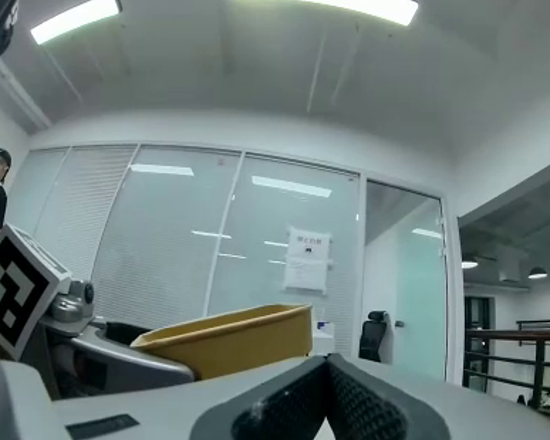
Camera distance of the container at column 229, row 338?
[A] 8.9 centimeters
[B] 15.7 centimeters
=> B
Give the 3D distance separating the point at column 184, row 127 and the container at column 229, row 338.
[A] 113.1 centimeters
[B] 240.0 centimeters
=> B
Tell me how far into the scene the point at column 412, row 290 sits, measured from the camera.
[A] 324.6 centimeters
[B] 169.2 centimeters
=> B
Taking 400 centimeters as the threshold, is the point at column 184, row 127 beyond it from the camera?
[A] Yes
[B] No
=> B
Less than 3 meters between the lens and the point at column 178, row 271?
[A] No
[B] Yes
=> B
